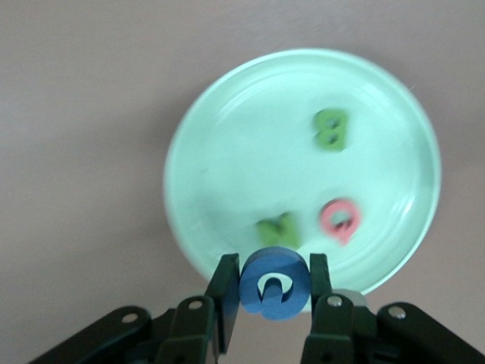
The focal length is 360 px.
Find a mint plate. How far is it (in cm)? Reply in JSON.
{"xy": [250, 132], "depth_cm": 27.2}
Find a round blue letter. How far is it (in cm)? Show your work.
Position in the image: (273, 288)
Opposite edges: (275, 247), (275, 320)
Apparent size = 320 − 247 = 73 px
Physical size ≈ 3.1 cm
Distance = focal length × physical size / apparent size = 360 × 3.1 / 73 = 15.3 cm
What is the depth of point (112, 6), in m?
0.249
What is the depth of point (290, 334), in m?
0.314
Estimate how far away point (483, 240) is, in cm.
30.7
